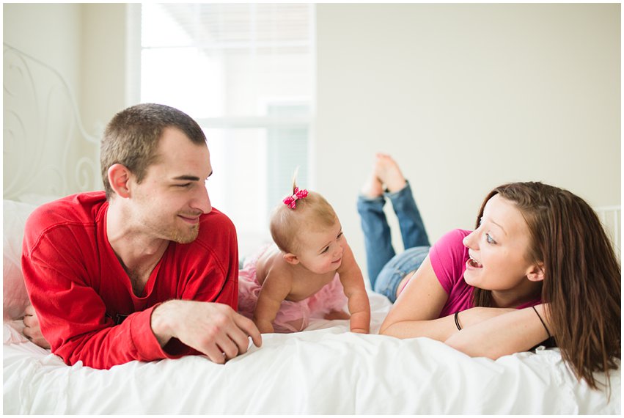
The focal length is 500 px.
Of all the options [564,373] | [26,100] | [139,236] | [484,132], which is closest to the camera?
[564,373]

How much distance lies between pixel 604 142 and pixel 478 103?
811 millimetres

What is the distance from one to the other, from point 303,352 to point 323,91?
244 centimetres

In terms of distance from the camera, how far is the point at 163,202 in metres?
1.14

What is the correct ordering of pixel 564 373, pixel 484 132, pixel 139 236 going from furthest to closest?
pixel 484 132 → pixel 139 236 → pixel 564 373

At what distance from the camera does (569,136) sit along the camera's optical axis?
311 cm

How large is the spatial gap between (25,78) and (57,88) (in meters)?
0.32

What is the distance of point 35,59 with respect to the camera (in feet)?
8.74

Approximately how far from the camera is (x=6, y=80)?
96.5 inches

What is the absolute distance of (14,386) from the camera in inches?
40.6

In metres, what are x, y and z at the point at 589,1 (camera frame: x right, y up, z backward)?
(1.69, 1.26, -3.02)

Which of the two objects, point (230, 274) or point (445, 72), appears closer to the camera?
point (230, 274)

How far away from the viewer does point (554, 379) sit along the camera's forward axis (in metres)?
0.98

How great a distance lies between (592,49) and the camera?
310 centimetres

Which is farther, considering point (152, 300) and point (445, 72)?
point (445, 72)

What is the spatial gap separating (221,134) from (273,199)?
0.56 metres

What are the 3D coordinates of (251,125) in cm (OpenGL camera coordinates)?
(-40, 56, -334)

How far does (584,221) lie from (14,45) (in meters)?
2.72

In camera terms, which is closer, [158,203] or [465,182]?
[158,203]

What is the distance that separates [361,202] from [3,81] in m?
1.84

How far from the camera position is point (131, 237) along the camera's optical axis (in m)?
1.22

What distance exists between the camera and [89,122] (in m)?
3.34

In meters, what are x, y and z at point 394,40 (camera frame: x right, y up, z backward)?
(0.53, 1.09, -3.21)
